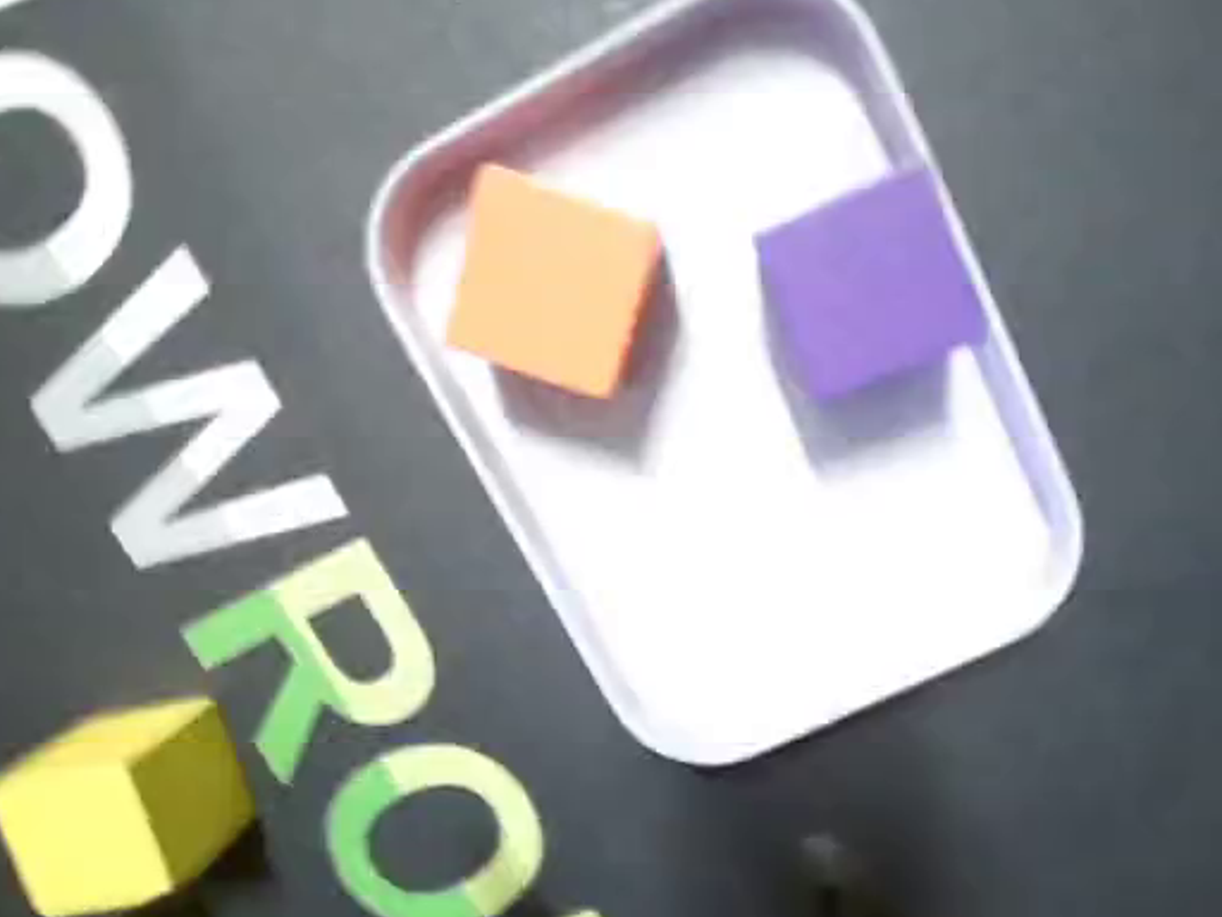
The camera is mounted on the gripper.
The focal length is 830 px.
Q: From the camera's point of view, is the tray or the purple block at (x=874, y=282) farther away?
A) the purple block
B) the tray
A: B
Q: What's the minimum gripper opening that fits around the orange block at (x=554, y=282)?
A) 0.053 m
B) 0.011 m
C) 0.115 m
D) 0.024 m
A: D
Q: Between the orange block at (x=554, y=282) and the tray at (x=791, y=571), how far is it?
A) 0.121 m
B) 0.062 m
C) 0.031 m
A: B
